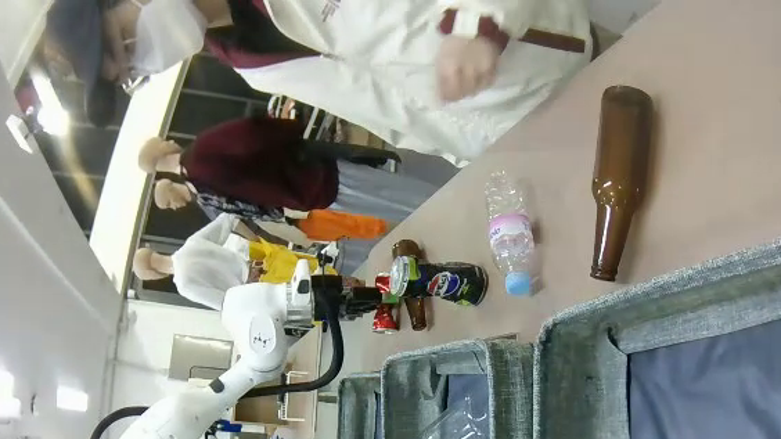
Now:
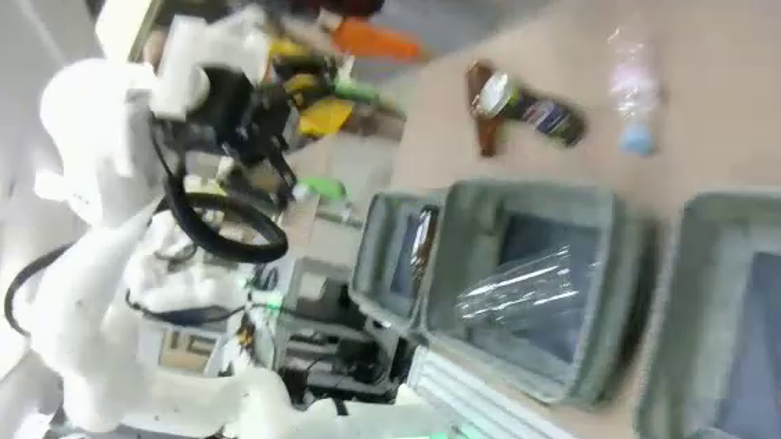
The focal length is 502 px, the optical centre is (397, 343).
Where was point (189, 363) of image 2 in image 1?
out of view
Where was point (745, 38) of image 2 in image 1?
[587, 154]
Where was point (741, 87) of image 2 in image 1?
[591, 204]
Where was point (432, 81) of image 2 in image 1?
[377, 264]
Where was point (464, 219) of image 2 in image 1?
[405, 388]
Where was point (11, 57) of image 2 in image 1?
[14, 277]
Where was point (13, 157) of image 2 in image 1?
[33, 374]
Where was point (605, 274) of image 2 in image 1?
[497, 410]
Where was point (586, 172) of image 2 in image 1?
[493, 323]
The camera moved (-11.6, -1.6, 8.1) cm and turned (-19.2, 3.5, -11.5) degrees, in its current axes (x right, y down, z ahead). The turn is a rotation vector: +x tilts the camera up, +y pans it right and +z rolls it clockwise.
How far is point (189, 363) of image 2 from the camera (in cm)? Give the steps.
In image 1: out of view, so can't triangulate
Depth by eye ≈ 304.4 cm
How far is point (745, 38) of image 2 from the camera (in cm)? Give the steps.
In image 1: (587, 154)
Lens distortion: too large to triangulate
Depth by eye ≈ 35.7 cm
